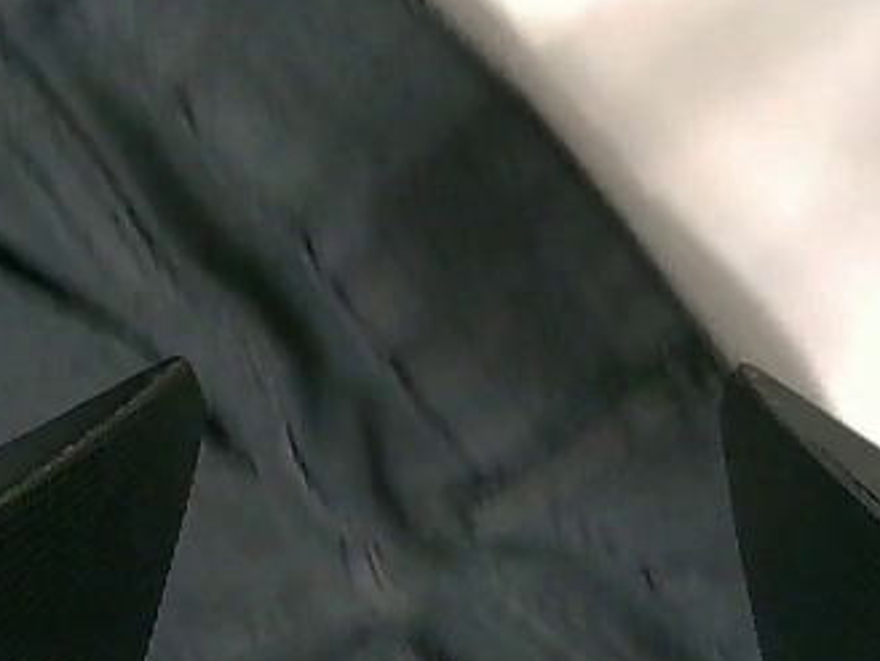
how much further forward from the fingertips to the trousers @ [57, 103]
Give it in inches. about 2.4 in
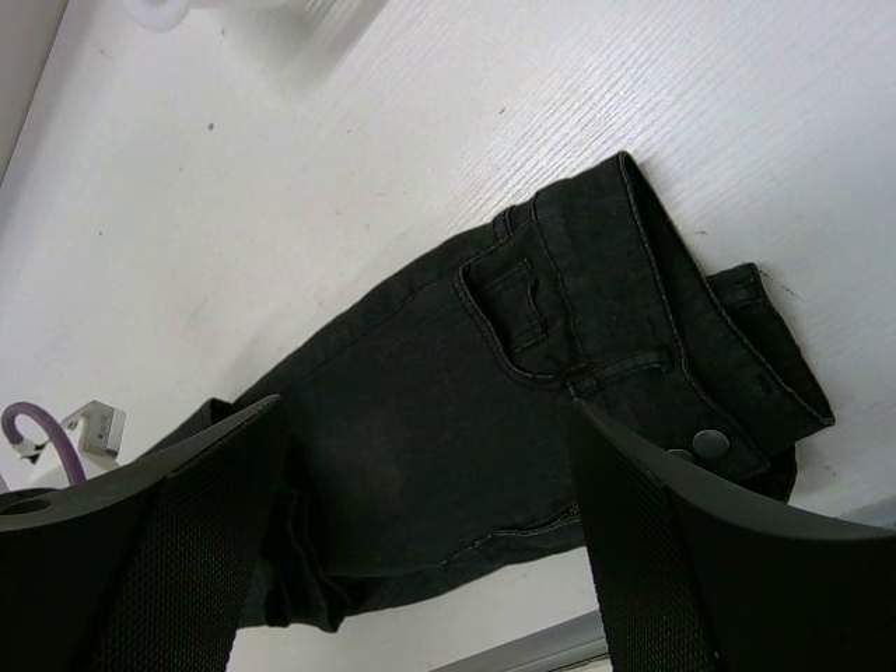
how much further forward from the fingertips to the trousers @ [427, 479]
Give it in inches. about 3.5 in
